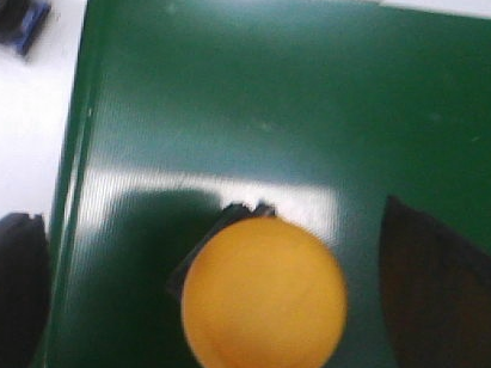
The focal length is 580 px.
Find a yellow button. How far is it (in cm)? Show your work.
Location: (265, 287)
Endpoints: (190, 270), (337, 343)
Size in pixels = √((337 - 190)² + (343 - 270)²) = 164 px
Real size ≈ 3.8 cm
Distance from the camera = focal length · real size / size in pixels = 580 · 3.8 / 164 = 13.4 cm
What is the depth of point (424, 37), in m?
0.23
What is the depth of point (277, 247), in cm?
13.9
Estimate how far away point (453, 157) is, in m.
0.22
